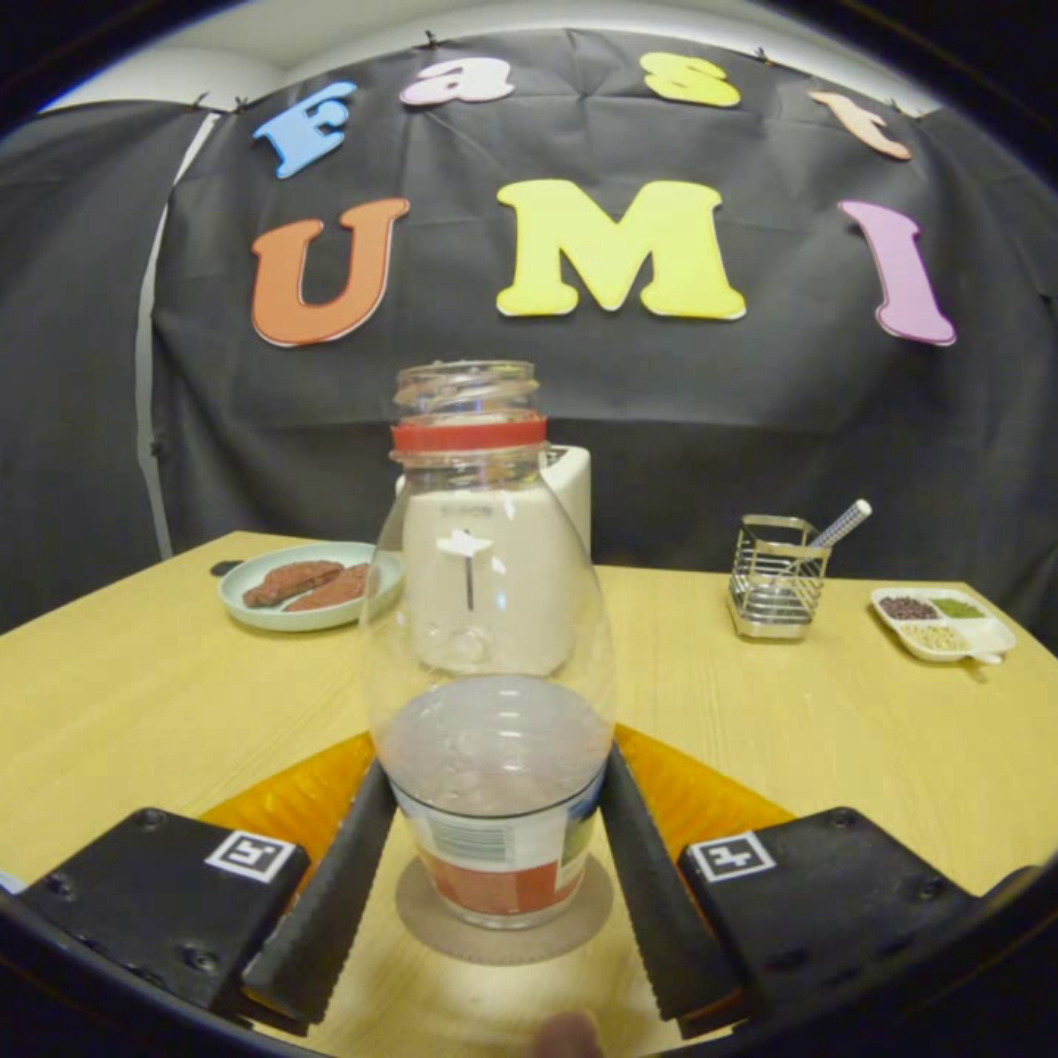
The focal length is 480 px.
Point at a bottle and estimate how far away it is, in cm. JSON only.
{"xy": [487, 641], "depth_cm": 9.3}
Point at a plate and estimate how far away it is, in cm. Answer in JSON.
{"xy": [271, 619], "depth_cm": 40.2}
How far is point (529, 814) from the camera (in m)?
0.10
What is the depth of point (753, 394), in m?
0.52
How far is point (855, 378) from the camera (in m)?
0.47
